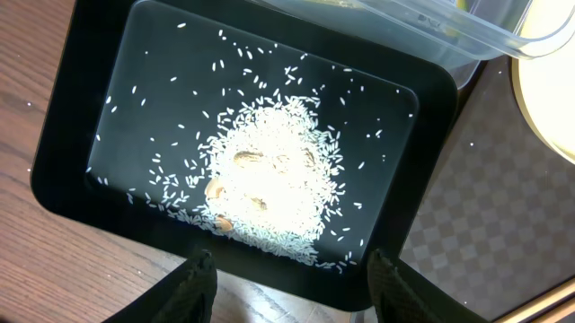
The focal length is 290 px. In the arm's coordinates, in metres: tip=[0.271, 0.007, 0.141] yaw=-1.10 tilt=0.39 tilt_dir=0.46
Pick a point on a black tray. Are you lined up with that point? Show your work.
Black tray: at (68, 194)
Spot straight below the gripper: (287, 191)
Error right in the picture ≈ -0.174 m
Error up in the picture ≈ -0.001 m
Picture right, in the arm's axes = (cos(yaw), sin(yaw)) = (cos(-1.10), sin(-1.10)) = (0.454, -0.891)
Picture up, in the arm's axes = (-sin(yaw), cos(yaw)) = (0.891, 0.454)
Move = error right · picture right + error up · picture up = -0.174 · (0.454, -0.891) + (-0.001) · (0.891, 0.454) = (-0.080, 0.155) m
Goal = tip + move = (0.271, 0.007) + (-0.080, 0.155) = (0.191, 0.162) m
Length of the move = √((-0.080)² + 0.155²) = 0.174 m
Lined up (within 0.02 m)? 0.174 ≥ 0.02, so no
